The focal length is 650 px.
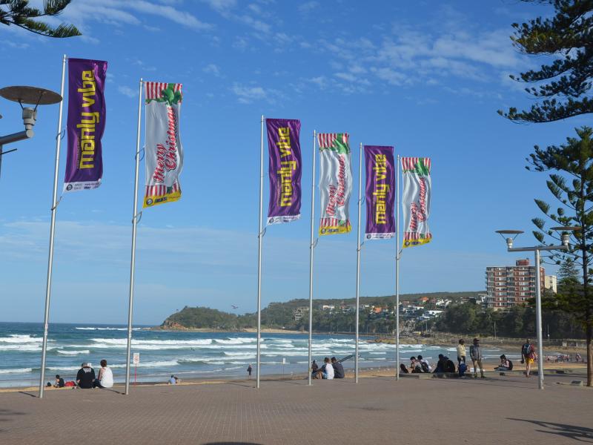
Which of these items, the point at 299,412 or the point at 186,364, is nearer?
the point at 299,412

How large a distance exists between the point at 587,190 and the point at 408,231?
7178 millimetres

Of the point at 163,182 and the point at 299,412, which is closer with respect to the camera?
the point at 299,412

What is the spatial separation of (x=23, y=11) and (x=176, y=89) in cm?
796

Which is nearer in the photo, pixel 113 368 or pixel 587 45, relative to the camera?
pixel 587 45

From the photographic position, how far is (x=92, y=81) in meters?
15.6

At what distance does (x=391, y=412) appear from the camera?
14.0m

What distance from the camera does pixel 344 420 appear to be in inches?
494

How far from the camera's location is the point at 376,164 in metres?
22.0

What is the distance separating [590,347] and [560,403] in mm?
8153

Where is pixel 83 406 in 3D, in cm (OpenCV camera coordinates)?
(-450, 389, 1383)

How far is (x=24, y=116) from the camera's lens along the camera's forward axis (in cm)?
848

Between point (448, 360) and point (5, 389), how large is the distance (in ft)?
60.6

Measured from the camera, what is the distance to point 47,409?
13.3m

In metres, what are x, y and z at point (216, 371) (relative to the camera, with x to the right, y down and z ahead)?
(-5.51, 10.17, 44.82)

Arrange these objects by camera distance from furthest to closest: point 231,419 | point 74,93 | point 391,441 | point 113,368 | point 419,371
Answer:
point 113,368
point 419,371
point 74,93
point 231,419
point 391,441

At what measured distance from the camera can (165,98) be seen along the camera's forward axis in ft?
55.7

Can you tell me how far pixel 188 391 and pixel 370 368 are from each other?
27117 millimetres

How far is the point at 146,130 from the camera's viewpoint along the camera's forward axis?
16.8 metres

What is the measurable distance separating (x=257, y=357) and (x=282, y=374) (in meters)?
20.1

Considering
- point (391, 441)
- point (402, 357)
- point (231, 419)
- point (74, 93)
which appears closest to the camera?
point (391, 441)

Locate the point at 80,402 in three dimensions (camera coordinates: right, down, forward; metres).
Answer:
(-4.81, 4.00, 14.57)

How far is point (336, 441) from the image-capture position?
10.1 metres
